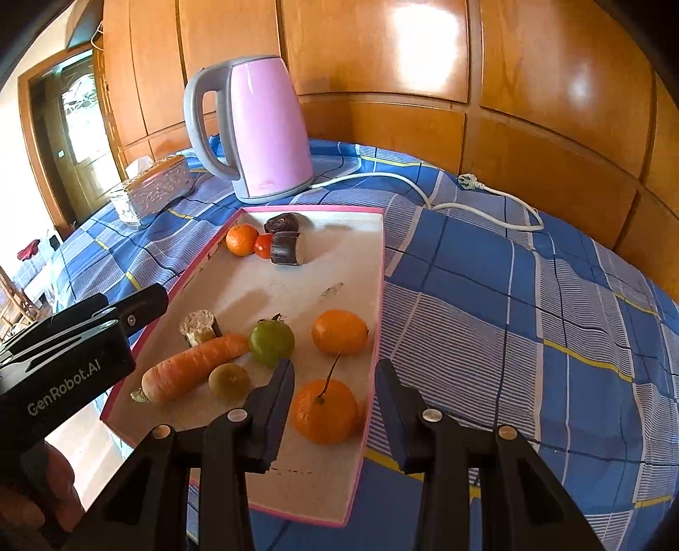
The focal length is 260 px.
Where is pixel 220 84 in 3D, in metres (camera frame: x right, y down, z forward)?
(-0.155, -0.289, 0.244)

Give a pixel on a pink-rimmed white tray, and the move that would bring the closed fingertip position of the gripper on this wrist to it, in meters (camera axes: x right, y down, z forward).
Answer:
(314, 208), offset (-0.025, -0.141, 0.171)

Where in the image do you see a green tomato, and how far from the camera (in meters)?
[271,343], 0.171 meters

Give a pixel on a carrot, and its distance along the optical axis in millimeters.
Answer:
(191, 368), 163 millimeters

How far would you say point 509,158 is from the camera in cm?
33.8

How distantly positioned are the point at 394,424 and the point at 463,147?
0.482m

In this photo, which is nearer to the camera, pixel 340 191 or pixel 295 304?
pixel 295 304

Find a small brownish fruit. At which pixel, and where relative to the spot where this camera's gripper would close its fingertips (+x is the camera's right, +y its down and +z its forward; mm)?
(229, 381), offset (-70, 20, 26)

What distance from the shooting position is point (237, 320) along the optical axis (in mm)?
218

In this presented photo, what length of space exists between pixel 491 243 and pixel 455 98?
0.276 meters

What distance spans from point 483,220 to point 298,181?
28.5 centimetres

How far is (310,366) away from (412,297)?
0.114m

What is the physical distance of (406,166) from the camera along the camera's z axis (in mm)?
434

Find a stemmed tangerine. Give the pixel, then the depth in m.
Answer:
[324, 409], 0.131 m

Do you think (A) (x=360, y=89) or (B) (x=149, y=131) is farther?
(B) (x=149, y=131)

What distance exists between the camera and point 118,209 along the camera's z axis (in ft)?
1.285

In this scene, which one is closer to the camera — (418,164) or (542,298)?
(542,298)

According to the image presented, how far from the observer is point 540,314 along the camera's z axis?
21.3cm

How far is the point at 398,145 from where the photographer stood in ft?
1.416

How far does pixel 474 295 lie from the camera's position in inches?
9.26

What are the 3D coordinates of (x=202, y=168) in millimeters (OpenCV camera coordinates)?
(-374, -362, 610)

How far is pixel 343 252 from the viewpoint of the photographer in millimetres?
276
